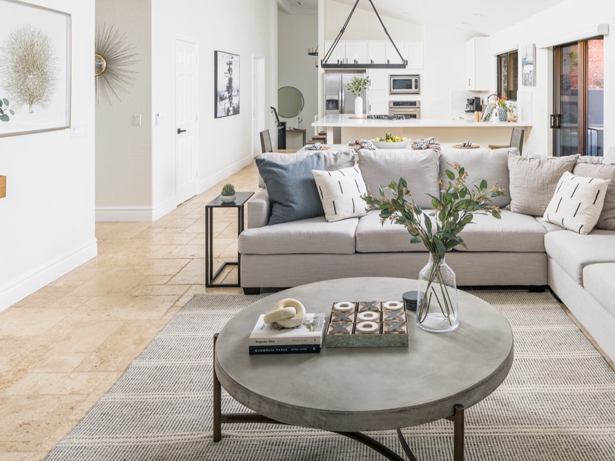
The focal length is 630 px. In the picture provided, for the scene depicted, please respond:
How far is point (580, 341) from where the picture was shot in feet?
10.3

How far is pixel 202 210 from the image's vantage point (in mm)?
7128

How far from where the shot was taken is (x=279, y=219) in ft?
13.7

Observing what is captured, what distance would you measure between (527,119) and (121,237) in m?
5.23

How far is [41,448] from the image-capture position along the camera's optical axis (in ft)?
8.01

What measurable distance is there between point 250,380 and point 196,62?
260 inches

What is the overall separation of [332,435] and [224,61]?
24.9ft

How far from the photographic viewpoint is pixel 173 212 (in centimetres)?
715

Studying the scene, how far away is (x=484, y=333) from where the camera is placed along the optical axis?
86.6 inches

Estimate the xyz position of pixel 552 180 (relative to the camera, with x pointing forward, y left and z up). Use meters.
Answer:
(4.11, -1.65, 0.33)

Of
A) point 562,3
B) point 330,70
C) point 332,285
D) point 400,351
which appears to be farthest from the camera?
point 330,70

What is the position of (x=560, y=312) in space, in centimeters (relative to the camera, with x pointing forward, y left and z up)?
(354, -146, -48)

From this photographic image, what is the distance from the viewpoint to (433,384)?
1.85 m

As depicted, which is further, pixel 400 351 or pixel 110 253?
pixel 110 253

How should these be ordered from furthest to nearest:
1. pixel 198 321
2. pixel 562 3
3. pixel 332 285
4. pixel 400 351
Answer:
pixel 562 3 → pixel 198 321 → pixel 332 285 → pixel 400 351

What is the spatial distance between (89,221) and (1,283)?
1226mm

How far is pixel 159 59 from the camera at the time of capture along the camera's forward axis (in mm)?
6679

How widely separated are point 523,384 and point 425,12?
837cm

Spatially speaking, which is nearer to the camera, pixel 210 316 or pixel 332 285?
pixel 332 285

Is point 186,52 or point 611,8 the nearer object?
point 611,8

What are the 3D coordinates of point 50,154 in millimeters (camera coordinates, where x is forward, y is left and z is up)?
(4613, 1771, 538)

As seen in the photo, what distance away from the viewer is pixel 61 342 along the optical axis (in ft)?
11.4

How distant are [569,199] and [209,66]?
5.90 meters
